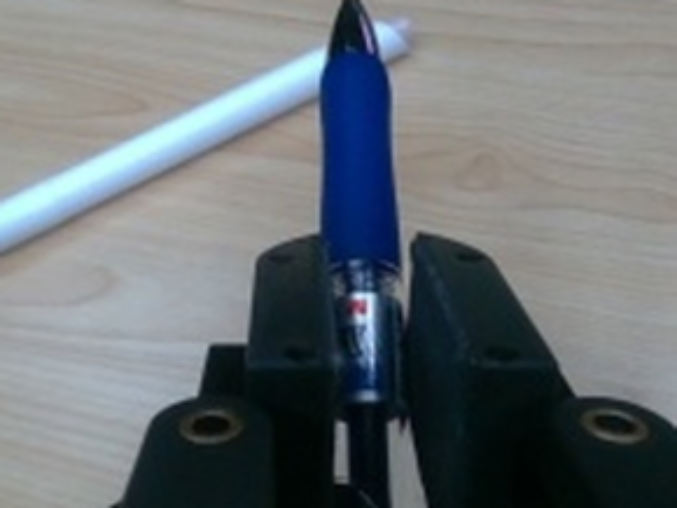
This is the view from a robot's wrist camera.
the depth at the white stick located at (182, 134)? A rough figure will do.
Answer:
0.22m
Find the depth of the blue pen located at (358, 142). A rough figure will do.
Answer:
0.12m
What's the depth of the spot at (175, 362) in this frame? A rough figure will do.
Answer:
0.19m
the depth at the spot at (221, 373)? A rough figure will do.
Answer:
0.09m
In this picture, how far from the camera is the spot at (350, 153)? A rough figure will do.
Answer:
0.12m
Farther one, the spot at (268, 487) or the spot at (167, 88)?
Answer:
The spot at (167, 88)
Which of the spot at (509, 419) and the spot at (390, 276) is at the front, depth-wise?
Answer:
The spot at (509, 419)
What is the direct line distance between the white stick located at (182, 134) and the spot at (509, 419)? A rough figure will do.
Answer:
0.17m
